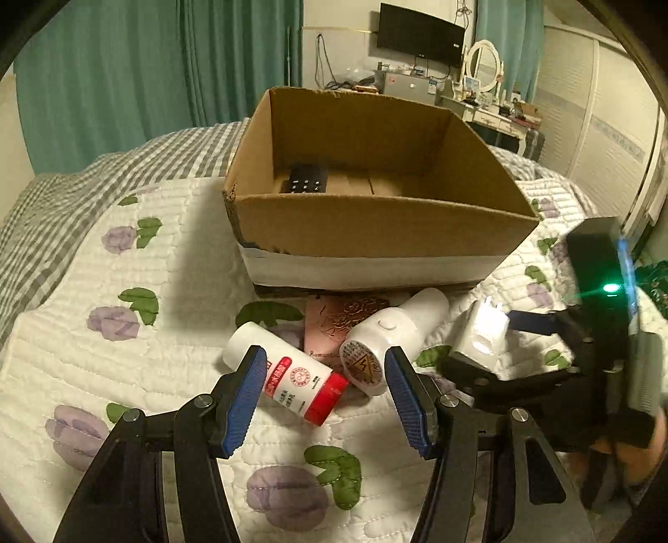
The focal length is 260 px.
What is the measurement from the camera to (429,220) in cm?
13.5

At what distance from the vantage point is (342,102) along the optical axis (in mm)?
226

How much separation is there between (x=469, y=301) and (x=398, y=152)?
201 millimetres

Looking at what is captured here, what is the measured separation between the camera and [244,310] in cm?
19.7

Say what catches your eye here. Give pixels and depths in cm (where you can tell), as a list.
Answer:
- mirror (484,67)
- wall television (419,31)
- open cardboard box (375,233): 14.2 cm
- white plug charger (479,329): 18.0 cm
- pink card (334,321): 19.8 cm
- flowered white quilt (125,376): 13.0 cm

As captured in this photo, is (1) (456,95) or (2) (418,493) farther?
(1) (456,95)

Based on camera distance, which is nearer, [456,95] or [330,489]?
[330,489]

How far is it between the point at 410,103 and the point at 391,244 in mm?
205

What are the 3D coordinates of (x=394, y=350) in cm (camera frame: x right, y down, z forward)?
(3.1, 2.9, 11.0)

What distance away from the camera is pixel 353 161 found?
0.295 m

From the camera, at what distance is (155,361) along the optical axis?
0.150 m

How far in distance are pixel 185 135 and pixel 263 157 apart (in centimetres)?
31.8

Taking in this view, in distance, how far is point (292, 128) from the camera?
0.811ft

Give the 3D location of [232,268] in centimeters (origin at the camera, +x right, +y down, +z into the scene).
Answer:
(-8.1, -1.6, 21.6)

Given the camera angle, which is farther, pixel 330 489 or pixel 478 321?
pixel 478 321

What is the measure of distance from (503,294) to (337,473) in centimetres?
22.3

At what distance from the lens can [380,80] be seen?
1.300 meters

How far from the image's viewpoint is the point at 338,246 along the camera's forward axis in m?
0.149
